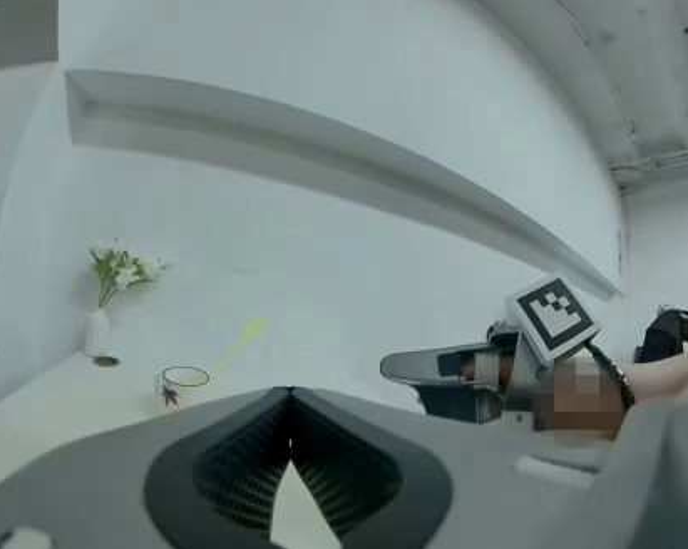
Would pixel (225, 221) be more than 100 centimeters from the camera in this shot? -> No
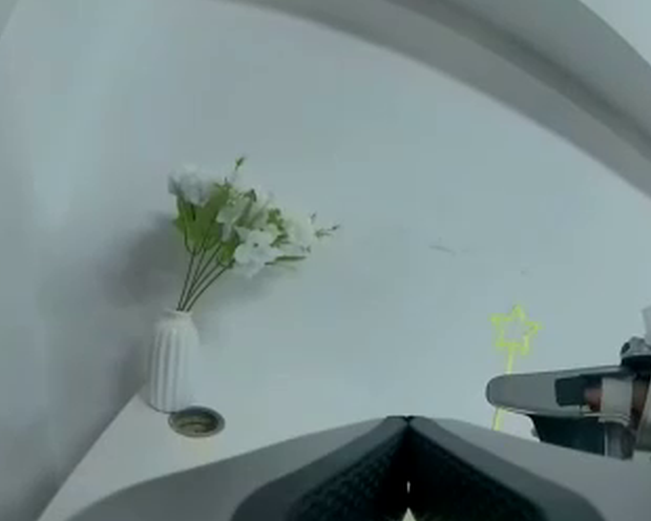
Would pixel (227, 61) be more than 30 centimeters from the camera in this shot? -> Yes
